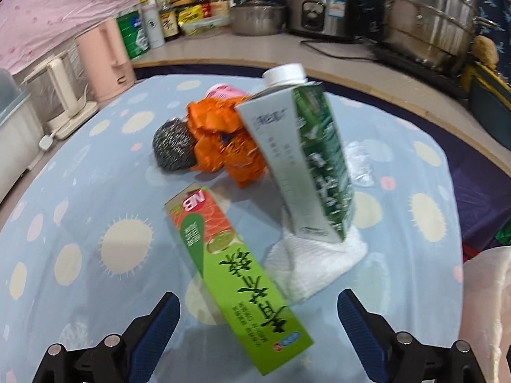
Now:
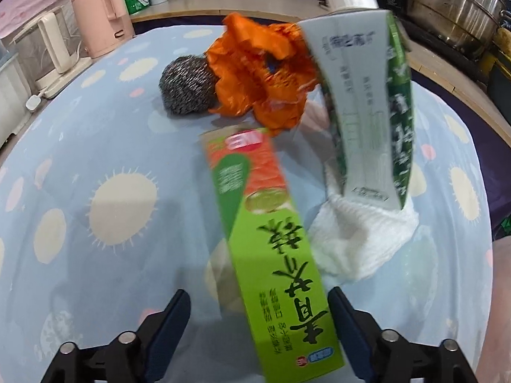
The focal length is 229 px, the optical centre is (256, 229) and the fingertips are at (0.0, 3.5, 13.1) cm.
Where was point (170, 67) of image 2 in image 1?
[159, 132]
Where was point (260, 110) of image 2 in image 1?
[228, 168]
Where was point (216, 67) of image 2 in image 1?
[194, 131]
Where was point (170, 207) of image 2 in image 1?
[162, 246]
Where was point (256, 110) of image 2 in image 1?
[226, 168]
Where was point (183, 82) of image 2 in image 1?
[169, 146]
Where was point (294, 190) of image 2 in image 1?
[255, 231]
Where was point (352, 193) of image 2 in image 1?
[301, 232]
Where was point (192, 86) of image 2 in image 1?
[176, 149]
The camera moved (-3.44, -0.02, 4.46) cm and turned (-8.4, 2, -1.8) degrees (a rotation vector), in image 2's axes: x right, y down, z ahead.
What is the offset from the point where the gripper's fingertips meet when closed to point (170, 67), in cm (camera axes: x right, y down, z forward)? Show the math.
Same point in image 1: (159, 132)
Lens distortion: too large to triangulate
Depth by eye ≈ 14.8 cm
Right of the camera ≈ -7.3 cm
Down from the camera ≈ -13.7 cm
Offset = (right, down, depth) - fingertips = (-7.3, -13.7, 14.8) - (0.0, 3.5, 13.1) = (-7.3, -17.2, 1.7) cm
Would closing now pinch that exact spot? no
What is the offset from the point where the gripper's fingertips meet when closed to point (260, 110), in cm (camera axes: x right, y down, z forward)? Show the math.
Same point in image 1: (228, 168)
Lens distortion: large, but it mostly cancels out here
Corrected for the turn = (228, 168) rotated by (8.4, -2, 1.8) degrees = (221, 129)
Disparity in x = 221 - 260 = -39 px
Pixels from centre = 221 - 256 = -35 px
Depth = (focal length · move right - pixels from centre · move ahead) / disparity = (229 · (-3.44) - (-35) · 4.46) / (-39) = (-787.76 - (-156.1)) / (-39) = -631.66 / (-39) = 16.2 cm
Right of the camera ≈ 0.3 cm
Down from the camera ≈ -9.2 cm
Offset = (right, down, depth) - fingertips = (0.3, -9.2, 16.2) - (0.0, 3.5, 13.1) = (0.3, -12.7, 3.1) cm
Would closing now pinch that exact spot? no
